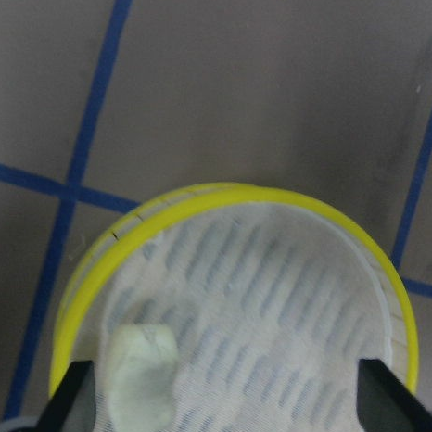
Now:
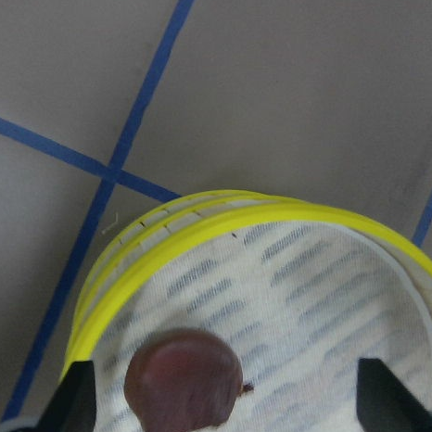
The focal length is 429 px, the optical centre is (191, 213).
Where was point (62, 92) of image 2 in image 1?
[1, 107]
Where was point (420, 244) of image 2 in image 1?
[409, 222]
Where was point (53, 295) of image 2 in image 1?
[23, 333]
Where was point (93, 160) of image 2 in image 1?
[47, 180]
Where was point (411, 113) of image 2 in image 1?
[386, 85]
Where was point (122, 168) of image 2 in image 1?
[82, 184]
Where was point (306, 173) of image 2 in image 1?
[283, 163]
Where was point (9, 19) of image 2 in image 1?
out of view
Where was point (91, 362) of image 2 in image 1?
on the gripper
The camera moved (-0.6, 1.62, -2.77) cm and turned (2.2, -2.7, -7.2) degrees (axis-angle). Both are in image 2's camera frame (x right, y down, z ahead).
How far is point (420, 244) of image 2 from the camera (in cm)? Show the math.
Same point in image 1: (409, 222)
Lens distortion: small
With the camera's turn undone = (409, 222) rotated by (-2.2, 2.7, 7.2) degrees = (432, 268)
Shift in y = 268 - 244 = 24 px
Pixels from centre = 268 - 213 = 55 px
Depth = (focal length * move down - pixels from centre * move ahead) / shift = (429 * 1.62 - 55 * (-2.77)) / 24 = (694.98 - (-152.35)) / 24 = 847.33 / 24 = 35.3 cm
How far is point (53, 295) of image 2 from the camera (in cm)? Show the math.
Same point in image 1: (23, 333)
Lens distortion: small
With the camera's turn undone = (23, 333) rotated by (-2.2, 2.7, 7.2) degrees = (30, 328)
Shift in y = 328 - 295 = 33 px
Pixels from centre = 328 - 213 = 115 px
Depth = (focal length * move down - pixels from centre * move ahead) / shift = (429 * 1.62 - 115 * (-2.77)) / 33 = (694.98 - (-318.55)) / 33 = 1013.53 / 33 = 30.7 cm
